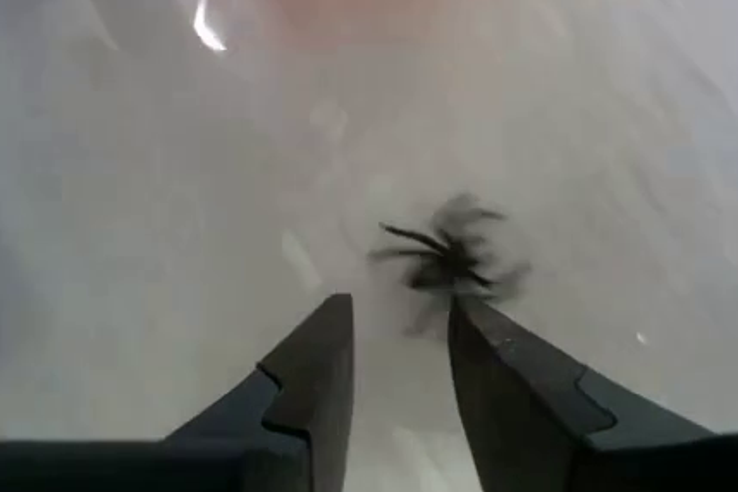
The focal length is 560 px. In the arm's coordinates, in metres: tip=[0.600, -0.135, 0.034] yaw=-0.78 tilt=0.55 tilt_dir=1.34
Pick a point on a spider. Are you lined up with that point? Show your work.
Spider: at (451, 262)
Going straight down, the gripper lands at: (432, 324)
Offset right in the picture ≈ 0.004 m
Offset up in the picture ≈ 0.014 m
Picture right, in the arm's axes = (cos(yaw), sin(yaw)) = (cos(-0.78), sin(-0.78)) = (0.711, -0.703)
Picture up, in the arm's axes = (-sin(yaw), cos(yaw)) = (0.703, 0.711)
Move = offset right · picture right + offset up · picture up = 0.004 · (0.711, -0.703) + 0.014 · (0.703, 0.711) = (0.013, 0.007) m
New position = tip + move = (0.600, -0.135) + (0.013, 0.007) = (0.613, -0.128) m
Distance to move = √(0.013² + 0.007²) = 0.015 m
Lined up (within 0.02 m)? 0.015 < 0.02, so yes
